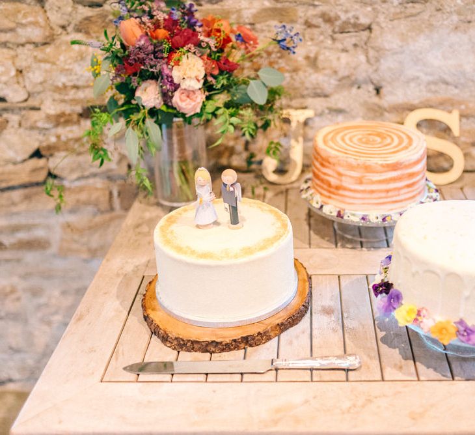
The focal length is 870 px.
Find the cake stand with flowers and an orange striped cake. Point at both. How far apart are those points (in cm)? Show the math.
Cake stand with flowers: at (358, 217), depth ~ 156.6 cm
Orange striped cake: at (369, 167), depth ~ 154.9 cm
Difference in the image plane ~ 9.1 cm
Depth difference = 156.6 - 154.9 = 1.7 cm
Total distance = sqrt(difference in the image plane**2 + depth difference**2) = sqrt(9.1**2 + 1.7**2) = 9.3 cm
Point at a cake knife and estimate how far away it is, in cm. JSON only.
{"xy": [244, 366], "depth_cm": 132.9}
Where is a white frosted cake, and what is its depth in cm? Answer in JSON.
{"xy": [225, 266], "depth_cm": 133.7}
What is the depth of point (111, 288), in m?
1.532
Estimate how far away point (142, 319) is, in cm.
144.7
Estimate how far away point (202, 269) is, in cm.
134.4
